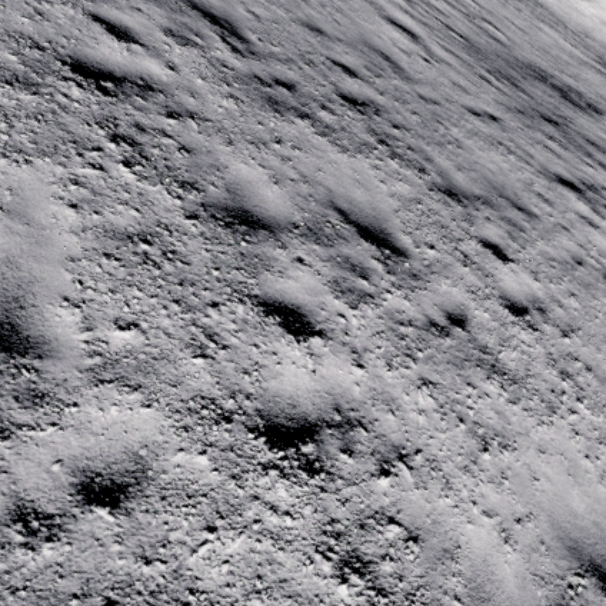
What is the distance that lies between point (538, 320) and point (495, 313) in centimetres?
86

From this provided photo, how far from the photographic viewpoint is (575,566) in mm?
4284

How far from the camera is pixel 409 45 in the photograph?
10788mm

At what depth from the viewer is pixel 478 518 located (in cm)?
400

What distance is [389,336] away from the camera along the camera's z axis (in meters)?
4.67

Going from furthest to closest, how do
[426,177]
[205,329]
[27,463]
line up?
[426,177], [205,329], [27,463]

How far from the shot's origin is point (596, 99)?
1852cm

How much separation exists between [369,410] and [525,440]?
1969 mm

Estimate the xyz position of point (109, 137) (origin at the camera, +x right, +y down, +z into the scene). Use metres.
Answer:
(-1.83, -1.56, 4.24)

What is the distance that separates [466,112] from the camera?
9.90 m

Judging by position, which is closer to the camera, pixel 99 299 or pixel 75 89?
pixel 99 299

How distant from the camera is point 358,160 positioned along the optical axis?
6.34m

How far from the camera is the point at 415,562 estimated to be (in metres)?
3.47

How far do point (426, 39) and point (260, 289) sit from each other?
10.8m

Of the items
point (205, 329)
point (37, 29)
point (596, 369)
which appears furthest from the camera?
point (596, 369)

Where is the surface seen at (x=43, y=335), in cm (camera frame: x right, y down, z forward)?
(-172, 21, 297)

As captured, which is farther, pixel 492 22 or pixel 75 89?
pixel 492 22

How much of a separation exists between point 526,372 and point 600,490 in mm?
1398

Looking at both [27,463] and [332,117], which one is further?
[332,117]

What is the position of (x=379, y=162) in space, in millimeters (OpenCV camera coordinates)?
(1095, -2043, 6630)

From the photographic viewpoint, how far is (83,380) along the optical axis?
2953 mm

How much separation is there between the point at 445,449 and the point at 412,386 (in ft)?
2.04

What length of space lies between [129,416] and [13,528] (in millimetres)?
839
